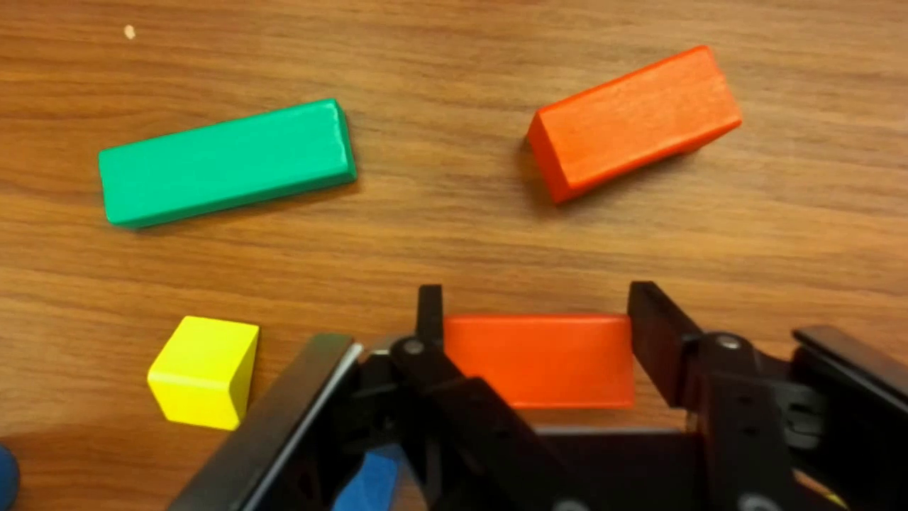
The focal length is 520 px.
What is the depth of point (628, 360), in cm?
16.5
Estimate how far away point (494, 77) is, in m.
0.21
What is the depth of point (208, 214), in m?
0.21
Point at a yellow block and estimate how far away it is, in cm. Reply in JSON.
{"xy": [200, 373], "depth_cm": 18.6}
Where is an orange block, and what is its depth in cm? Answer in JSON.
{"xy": [654, 114], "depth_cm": 17.3}
